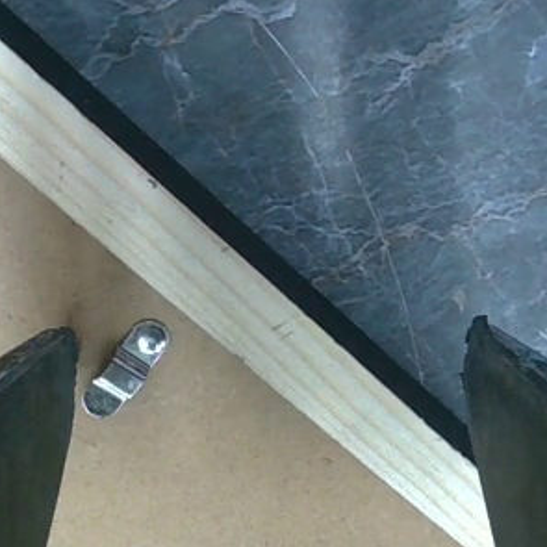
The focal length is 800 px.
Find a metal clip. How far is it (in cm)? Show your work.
Pixel: (145, 342)
Edge pixels: (93, 417), (162, 322)
Span in pixels = √((162 − 93)² + (417 − 322)²) = 117 px
True span ≈ 2.5 cm
Depth = focal length × true span / span in pixels = 800 × 2.5 / 117 = 17.1 cm
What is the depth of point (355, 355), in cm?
16.5
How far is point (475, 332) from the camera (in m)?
0.14
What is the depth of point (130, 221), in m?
0.15
